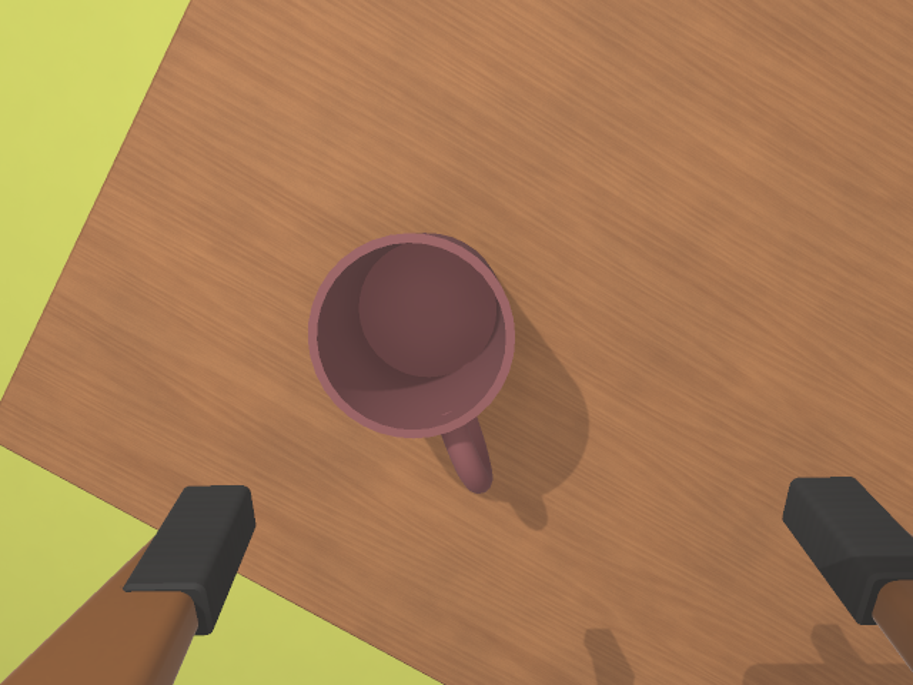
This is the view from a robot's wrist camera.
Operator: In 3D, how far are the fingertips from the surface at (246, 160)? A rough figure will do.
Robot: 241mm
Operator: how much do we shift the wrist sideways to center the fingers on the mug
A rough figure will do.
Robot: 26mm to the left
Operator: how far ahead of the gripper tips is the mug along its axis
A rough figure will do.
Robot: 193mm
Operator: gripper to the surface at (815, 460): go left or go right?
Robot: Right
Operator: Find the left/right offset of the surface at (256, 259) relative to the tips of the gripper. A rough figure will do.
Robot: 98mm to the left
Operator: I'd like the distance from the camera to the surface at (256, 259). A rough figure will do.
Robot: 298mm
